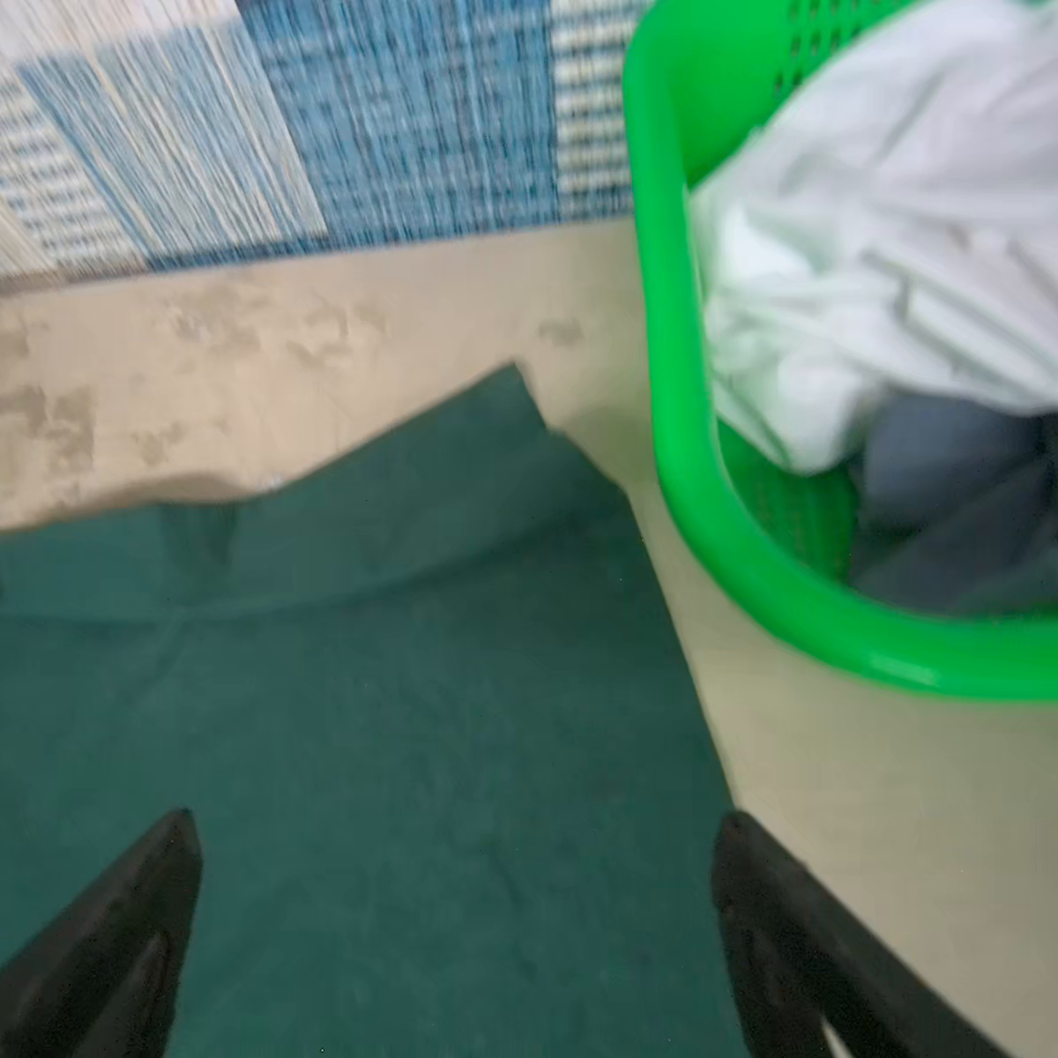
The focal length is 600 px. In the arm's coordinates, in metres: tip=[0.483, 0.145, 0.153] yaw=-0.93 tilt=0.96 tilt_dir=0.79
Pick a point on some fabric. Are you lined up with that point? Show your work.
Fabric: at (1016, 516)
Going straight down, the gripper lands at: (527, 854)
Gap right in the picture ~ 0.166 m
Gap up in the picture ~ 0.090 m
Picture right, in the arm's axes = (cos(yaw), sin(yaw)) = (cos(-0.93), sin(-0.93)) = (0.598, -0.802)
Picture up, in the arm's axes = (-sin(yaw), cos(yaw)) = (0.802, 0.598)
Move = gap right * picture right + gap up * picture up = 0.166 * (0.598, -0.802) + 0.090 * (0.802, 0.598) = (0.171, -0.079) m
New position = tip + move = (0.483, 0.145) + (0.171, -0.079) = (0.654, 0.066) m
Length of the move = sqrt(0.171**2 + (-0.079)**2) = 0.188 m
Lined up (within 0.02 m)? 0.188 >= 0.02, so no
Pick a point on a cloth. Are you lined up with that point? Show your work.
Cloth: at (375, 663)
Going straight down, the gripper lands at: (527, 854)
Gap right in the picture ~ -0.060 m
Gap up in the picture ~ 0.067 m
Picture right, in the arm's axes = (cos(yaw), sin(yaw)) = (cos(-0.93), sin(-0.93)) = (0.598, -0.802)
Picture up, in the arm's axes = (-sin(yaw), cos(yaw)) = (0.802, 0.598)
Move = gap right * picture right + gap up * picture up = -0.060 * (0.598, -0.802) + 0.067 * (0.802, 0.598) = (0.018, 0.088) m
New position = tip + move = (0.483, 0.145) + (0.018, 0.088) = (0.501, 0.233) m
Length of the move = sqrt(0.018**2 + 0.088**2) = 0.090 m
Lined up (within 0.02 m)? 0.090 >= 0.02, so no
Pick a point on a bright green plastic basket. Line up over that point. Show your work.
Bright green plastic basket: at (716, 60)
Going straight down, the gripper lands at: (527, 854)
Gap right in the picture ~ 0.099 m
Gap up in the picture ~ 0.262 m
Picture right, in the arm's axes = (cos(yaw), sin(yaw)) = (cos(-0.93), sin(-0.93)) = (0.598, -0.802)
Picture up, in the arm's axes = (-sin(yaw), cos(yaw)) = (0.802, 0.598)
Move = gap right * picture right + gap up * picture up = 0.099 * (0.598, -0.802) + 0.262 * (0.802, 0.598) = (0.269, 0.077) m
New position = tip + move = (0.483, 0.145) + (0.269, 0.077) = (0.752, 0.222) m
Length of the move = sqrt(0.269**2 + 0.077**2) = 0.280 m
Lined up to begin with (within 0.02 m)? 0.280 >= 0.02, so no
